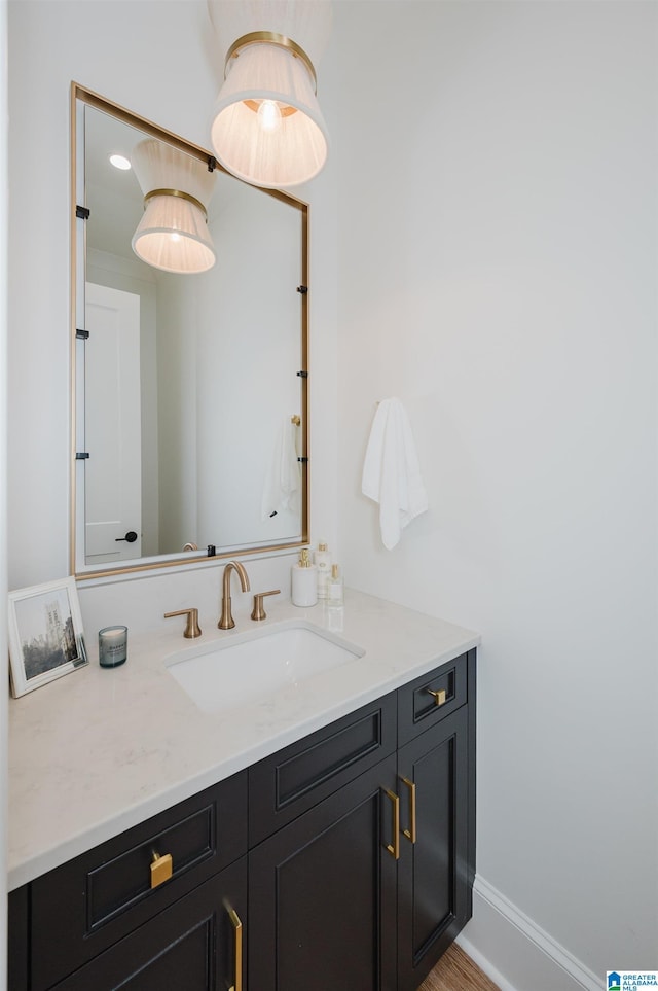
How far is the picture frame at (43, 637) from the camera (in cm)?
88.8
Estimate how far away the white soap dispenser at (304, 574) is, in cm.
138.4
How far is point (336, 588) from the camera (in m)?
1.368
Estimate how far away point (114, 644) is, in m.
0.954
